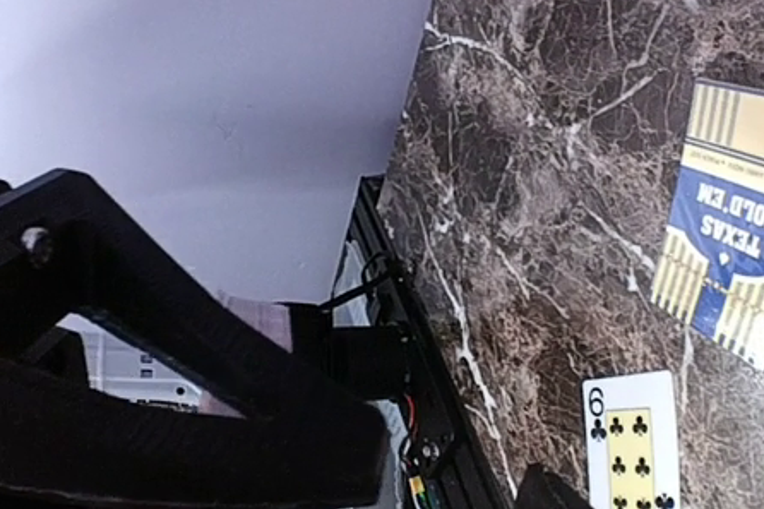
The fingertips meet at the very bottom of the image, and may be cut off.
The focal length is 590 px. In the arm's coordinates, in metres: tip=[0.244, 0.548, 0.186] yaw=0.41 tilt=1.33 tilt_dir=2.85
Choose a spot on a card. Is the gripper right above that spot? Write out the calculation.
Card: pixel (632, 443)
Going straight down, the gripper lands at: (339, 506)
Offset right in the image ≈ -0.102 m, ignoring height (the point only appears right of the landing spot because of the viewpoint)
Offset up in the image ≈ -0.024 m, ignoring height (the point only appears above the landing spot because of the viewpoint)
Image right, in the arm's axes = (cos(yaw), sin(yaw)) = (cos(0.41), sin(0.41)) = (0.917, 0.399)
Image up, in the arm's axes = (-sin(yaw), cos(yaw)) = (-0.399, 0.917)
Move = offset right * image right + offset up * image up = -0.102 * (0.917, 0.399) + (-0.024) * (-0.399, 0.917) = (-0.084, -0.063) m
Goal = tip + move = (0.244, 0.548) + (-0.084, -0.063) = (0.160, 0.485) m
Distance to move = sqrt((-0.084)^2 + (-0.063)^2) = 0.105 m
Lined up (within 0.02 m)? 0.105 >= 0.02, so no
